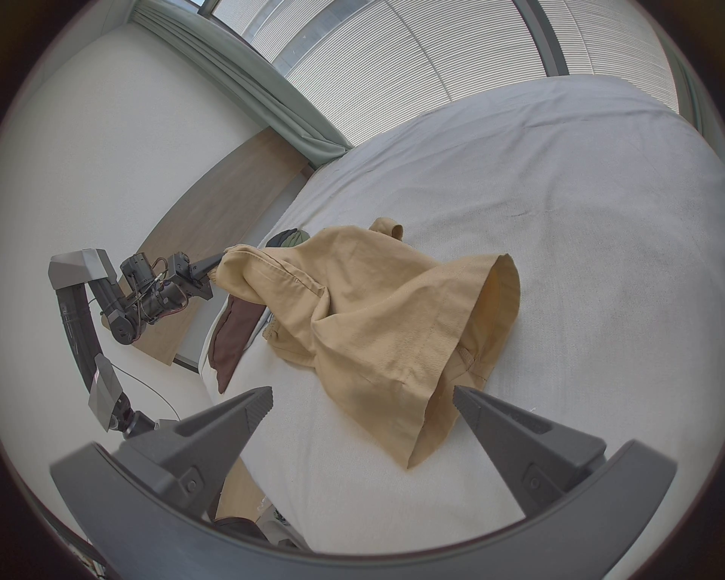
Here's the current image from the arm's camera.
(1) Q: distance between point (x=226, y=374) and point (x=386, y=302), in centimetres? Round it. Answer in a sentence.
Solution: The straight-line distance between point (x=226, y=374) and point (x=386, y=302) is 51 cm.
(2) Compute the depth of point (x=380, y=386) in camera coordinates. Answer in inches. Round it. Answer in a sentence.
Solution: In this image, the depth of point (x=380, y=386) is roughly 5 in.
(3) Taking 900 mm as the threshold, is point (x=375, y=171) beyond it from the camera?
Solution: no
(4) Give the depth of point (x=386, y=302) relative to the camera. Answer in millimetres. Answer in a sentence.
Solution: The estimated depth of point (x=386, y=302) from the camera is 144 mm.
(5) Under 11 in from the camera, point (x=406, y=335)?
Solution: yes
